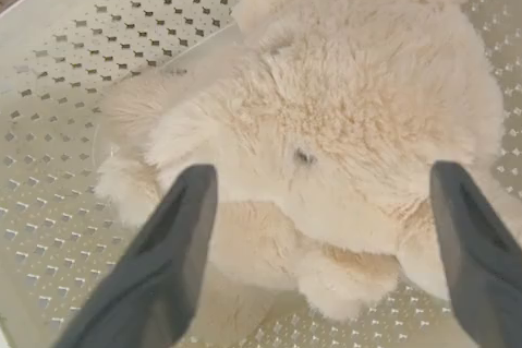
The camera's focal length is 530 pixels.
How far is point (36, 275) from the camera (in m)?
0.26
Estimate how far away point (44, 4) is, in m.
0.24
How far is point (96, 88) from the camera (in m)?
0.33
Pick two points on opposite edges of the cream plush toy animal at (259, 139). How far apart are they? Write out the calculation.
Physical size ~ 17.0 cm
Endpoints: (98, 176), (498, 85)
Size in the image = sqrt((498 - 98)**2 + (176 - 85)**2) = 410 px
